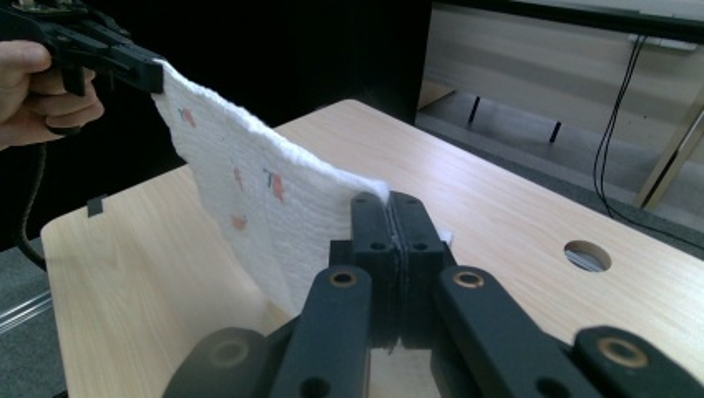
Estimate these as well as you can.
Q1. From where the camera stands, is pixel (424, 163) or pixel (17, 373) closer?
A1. Pixel (424, 163).

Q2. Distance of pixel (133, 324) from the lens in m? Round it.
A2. ~0.39 m.

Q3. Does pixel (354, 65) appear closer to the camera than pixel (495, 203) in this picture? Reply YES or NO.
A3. NO.

